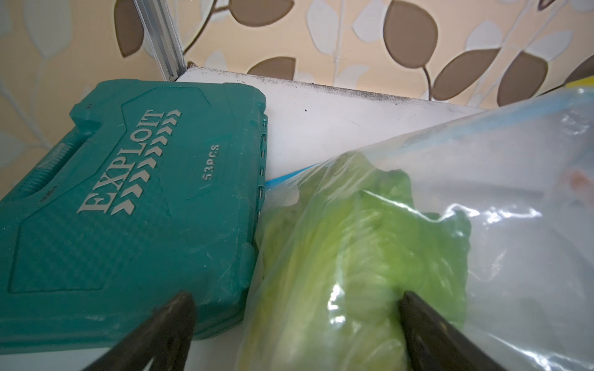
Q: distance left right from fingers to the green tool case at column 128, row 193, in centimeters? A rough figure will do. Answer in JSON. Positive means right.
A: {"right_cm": -12}
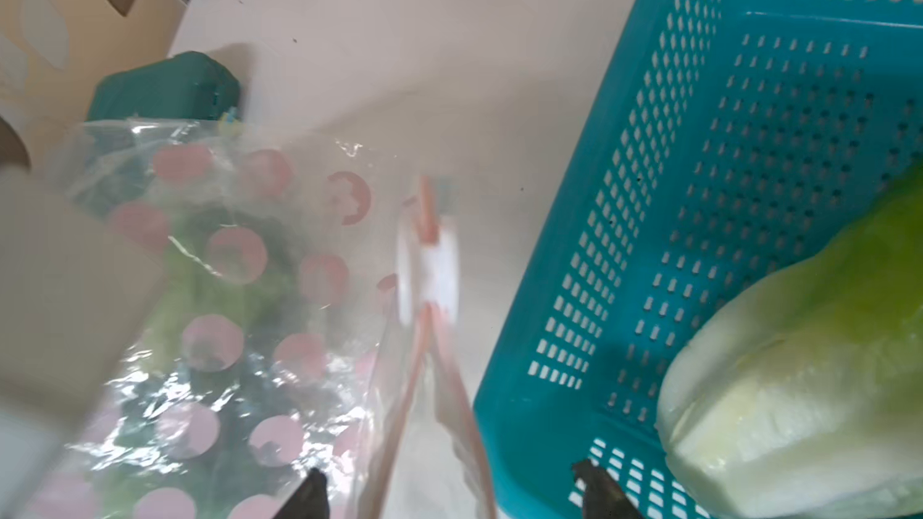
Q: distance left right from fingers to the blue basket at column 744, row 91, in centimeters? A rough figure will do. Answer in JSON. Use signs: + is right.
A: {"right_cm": 19}
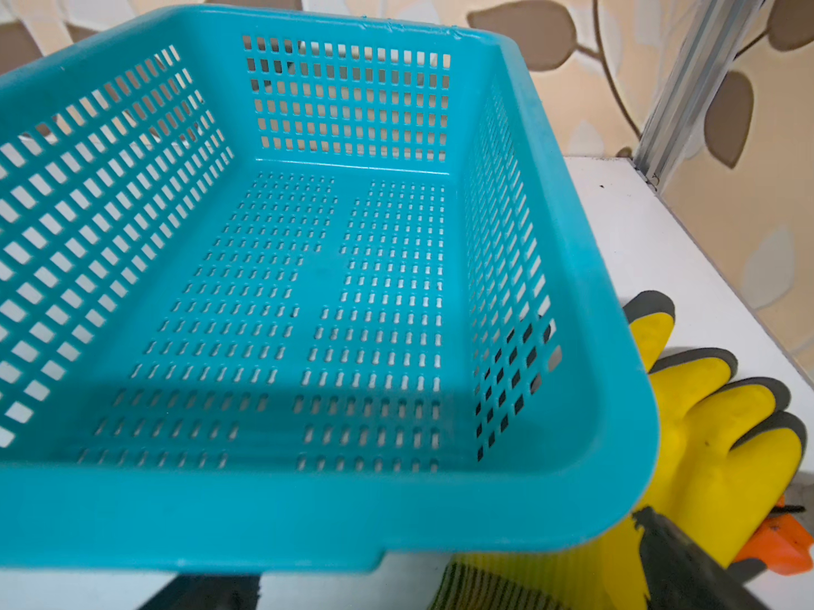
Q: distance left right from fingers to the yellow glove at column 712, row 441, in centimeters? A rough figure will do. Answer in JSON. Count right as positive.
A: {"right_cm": 12}
